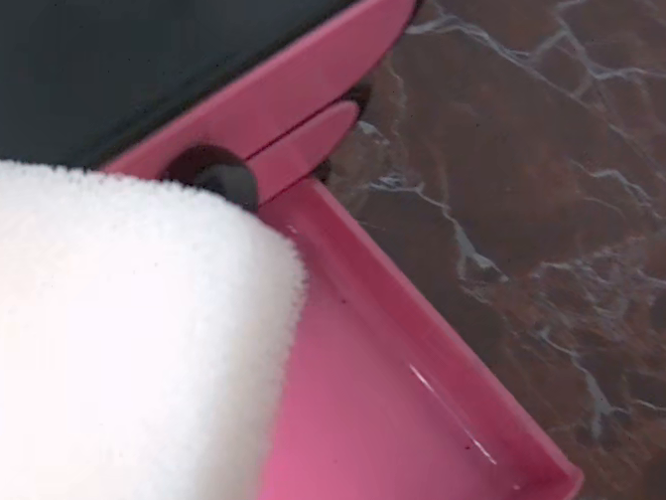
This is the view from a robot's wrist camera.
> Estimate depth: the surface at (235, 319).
It's 8.9 centimetres away.
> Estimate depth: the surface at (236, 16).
It's 19.1 centimetres away.
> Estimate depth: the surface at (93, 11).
It's 18.1 centimetres away.
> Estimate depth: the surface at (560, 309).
It's 40.0 centimetres away.
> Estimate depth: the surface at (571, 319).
It's 40.0 centimetres away.
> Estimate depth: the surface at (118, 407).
It's 8.5 centimetres away.
